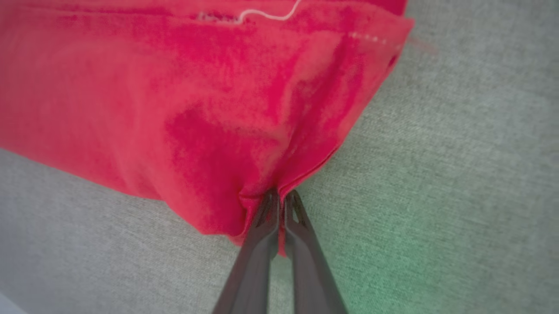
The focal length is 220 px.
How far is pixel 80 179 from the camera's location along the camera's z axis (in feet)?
0.358

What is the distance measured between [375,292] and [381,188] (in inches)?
1.81

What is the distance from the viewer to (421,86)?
8.3 centimetres

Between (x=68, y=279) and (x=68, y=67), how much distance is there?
12.4cm

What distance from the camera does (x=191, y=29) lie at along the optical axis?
9.0 centimetres

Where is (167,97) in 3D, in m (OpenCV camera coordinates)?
(-0.045, -0.024, 0.086)

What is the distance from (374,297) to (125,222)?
124mm

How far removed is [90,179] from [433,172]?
6.24 inches

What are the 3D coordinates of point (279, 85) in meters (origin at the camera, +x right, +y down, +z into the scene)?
(0.000, -0.027, 0.083)

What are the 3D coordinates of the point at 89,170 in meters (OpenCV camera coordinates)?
(-0.095, 0.007, 0.104)

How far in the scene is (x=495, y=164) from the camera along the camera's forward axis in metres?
0.081

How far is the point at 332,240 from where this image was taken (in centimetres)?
9.2

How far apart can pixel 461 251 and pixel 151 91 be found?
0.468ft

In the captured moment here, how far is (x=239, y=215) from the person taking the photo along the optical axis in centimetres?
9.0

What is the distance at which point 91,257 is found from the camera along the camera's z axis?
11.7cm

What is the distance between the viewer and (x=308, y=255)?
0.063 meters

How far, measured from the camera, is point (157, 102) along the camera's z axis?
0.283 ft

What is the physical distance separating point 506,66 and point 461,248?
74 mm
